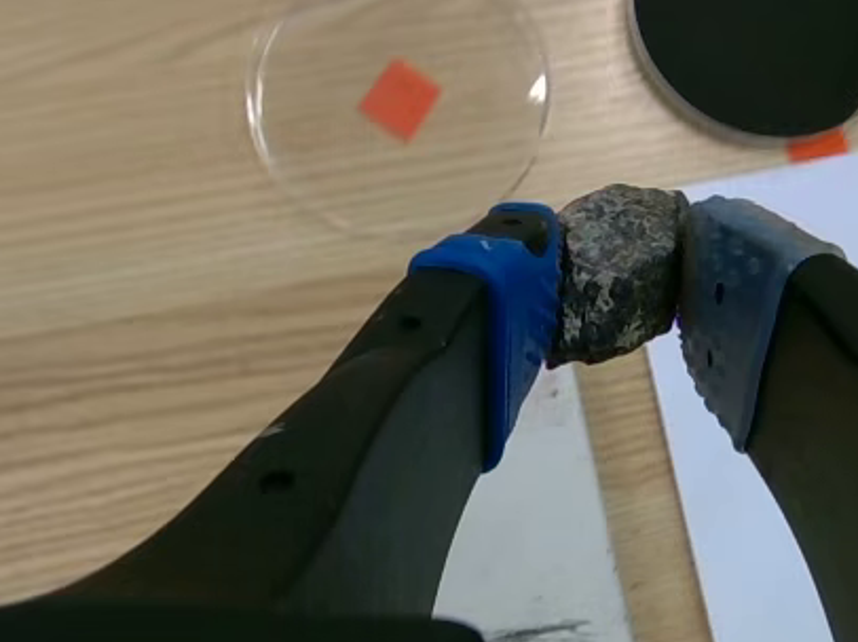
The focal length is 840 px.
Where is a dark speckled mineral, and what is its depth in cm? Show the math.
Pixel: (622, 271)
Endpoints: (612, 358), (625, 185)
Size in the image = sqrt((625 - 612)^2 + (358 - 185)^2) = 173 px
True size: about 3.0 cm
Distance from the camera = focal length * true size / size in the image = 840 * 3.0 / 173 = 14.6 cm
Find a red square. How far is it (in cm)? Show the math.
Pixel: (400, 96)
Endpoints: (380, 127), (421, 73)
Size in the image = sqrt((421 - 380)^2 + (127 - 73)^2) = 68 px
True size: about 2.1 cm
Distance from the camera = focal length * true size / size in the image = 840 * 2.1 / 68 = 25.9 cm
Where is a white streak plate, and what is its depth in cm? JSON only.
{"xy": [546, 531], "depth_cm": 22.3}
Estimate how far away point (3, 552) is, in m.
0.227
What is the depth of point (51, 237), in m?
0.240
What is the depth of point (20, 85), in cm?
24.6
